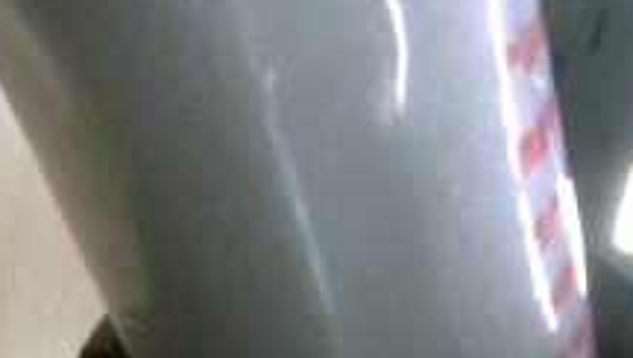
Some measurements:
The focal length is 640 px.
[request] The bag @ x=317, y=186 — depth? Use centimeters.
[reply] 6.5 cm
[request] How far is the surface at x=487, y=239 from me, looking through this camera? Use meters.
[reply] 0.068 m
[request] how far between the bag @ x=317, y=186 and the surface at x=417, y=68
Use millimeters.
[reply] 15 mm
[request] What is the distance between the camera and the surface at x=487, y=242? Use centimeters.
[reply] 6.8 cm
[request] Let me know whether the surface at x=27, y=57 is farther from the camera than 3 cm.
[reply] yes
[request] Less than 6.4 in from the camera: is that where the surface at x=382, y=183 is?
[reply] yes
